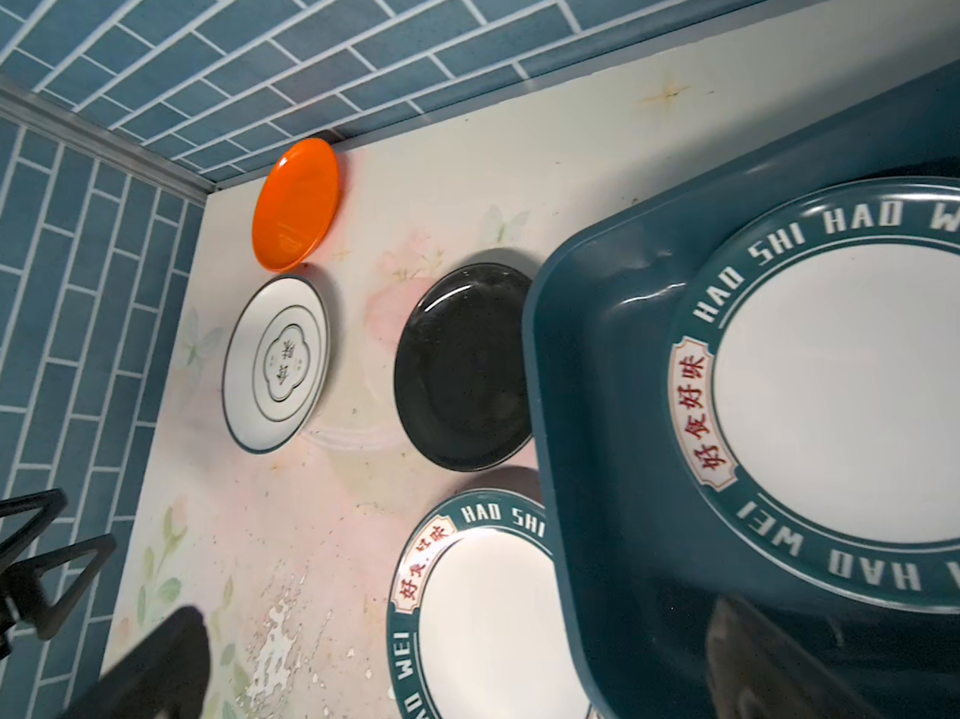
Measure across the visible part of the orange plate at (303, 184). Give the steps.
Actual size ≈ 15.1 cm
Opposite edges: (270, 270), (323, 140)
Size in the image = √((323 − 270)² + (270 − 140)²) = 140 px
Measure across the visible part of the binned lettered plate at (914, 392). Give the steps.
Actual size ≈ 18.2 cm
Opposite edges: (912, 610), (918, 182)
Size in the image = √((918 − 912)² + (610 − 182)²) = 428 px
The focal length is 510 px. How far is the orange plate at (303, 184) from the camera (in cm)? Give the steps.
Depth = focal length × actual size / size in the image = 510 × 15.1 / 140 = 55.0 cm
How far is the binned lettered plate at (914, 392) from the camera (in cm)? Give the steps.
Depth = focal length × actual size / size in the image = 510 × 18.2 / 428 = 21.7 cm
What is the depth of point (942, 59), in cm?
27.7
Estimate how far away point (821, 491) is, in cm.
24.8
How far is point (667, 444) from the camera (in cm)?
30.7
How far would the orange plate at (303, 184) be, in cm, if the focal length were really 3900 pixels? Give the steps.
Depth = focal length × actual size / size in the image = 3900 × 15.1 / 140 = 420.6 cm
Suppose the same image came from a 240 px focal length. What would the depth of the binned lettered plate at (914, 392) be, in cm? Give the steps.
Depth = focal length × actual size / size in the image = 240 × 18.2 / 428 = 10.2 cm
